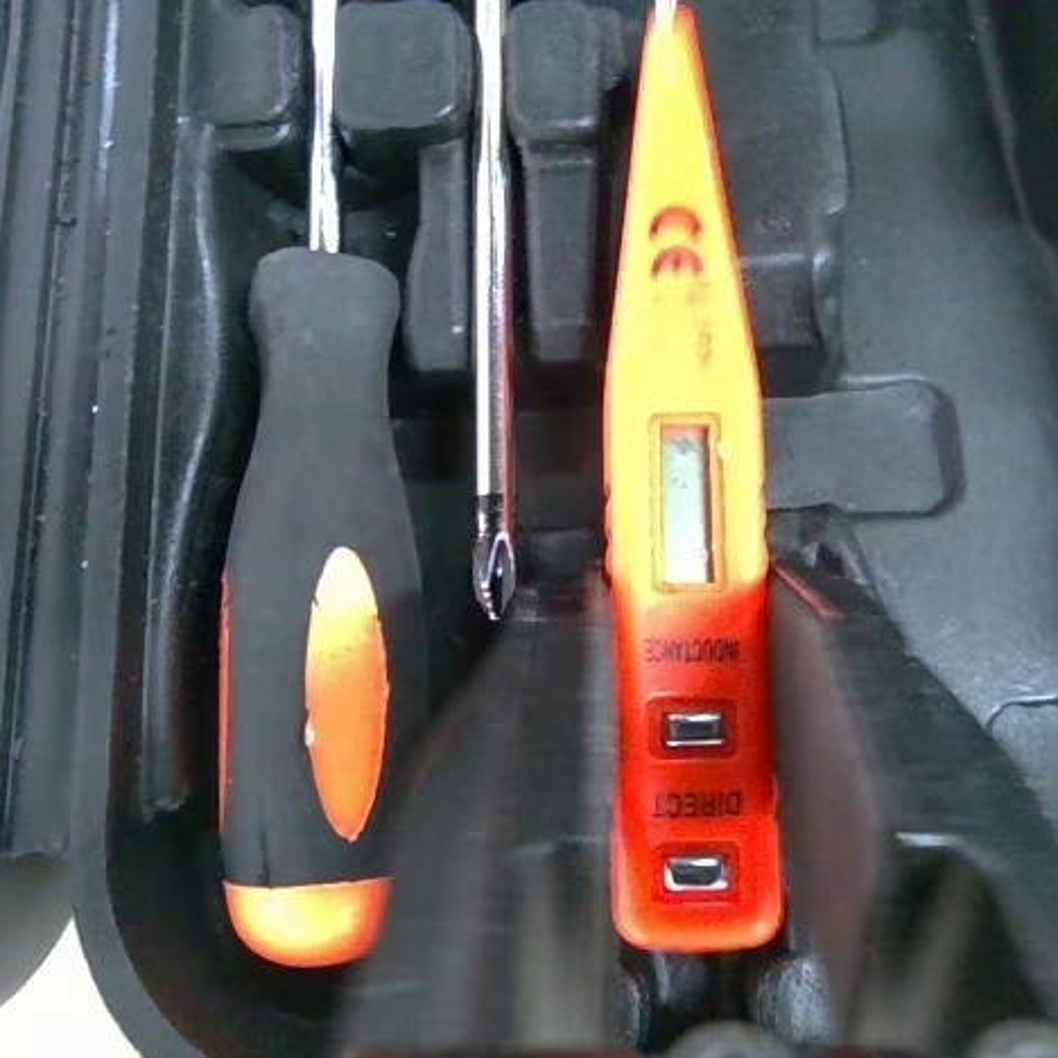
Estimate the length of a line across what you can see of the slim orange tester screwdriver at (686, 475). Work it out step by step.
Physical span ≈ 1.6 cm
Opposite edges: (606, 479), (762, 472)
Span in the image = √((762 - 606)² + (479 - 472)²) = 156 px
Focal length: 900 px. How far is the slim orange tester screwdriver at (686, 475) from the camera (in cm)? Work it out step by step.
Depth = focal length × physical span / span in the image = 900 × 1.6 / 156 = 9.2 cm
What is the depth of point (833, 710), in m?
0.07
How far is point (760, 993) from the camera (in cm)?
9.4
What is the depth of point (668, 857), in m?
0.09
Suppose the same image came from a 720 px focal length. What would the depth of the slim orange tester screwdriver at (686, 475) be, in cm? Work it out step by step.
Depth = focal length × physical span / span in the image = 720 × 1.6 / 156 = 7.4 cm
